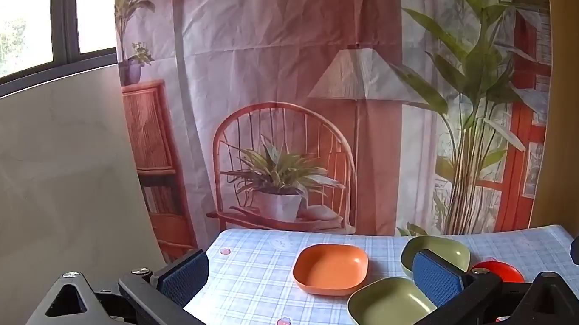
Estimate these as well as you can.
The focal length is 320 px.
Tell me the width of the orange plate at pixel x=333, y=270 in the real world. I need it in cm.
15.1 cm
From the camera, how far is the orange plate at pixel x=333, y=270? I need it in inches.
25.9 in
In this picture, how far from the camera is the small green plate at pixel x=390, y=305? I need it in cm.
54.6 cm
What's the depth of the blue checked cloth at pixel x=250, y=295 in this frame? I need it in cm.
60.2 cm
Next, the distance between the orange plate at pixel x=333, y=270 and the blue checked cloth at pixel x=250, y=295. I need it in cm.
18.2 cm
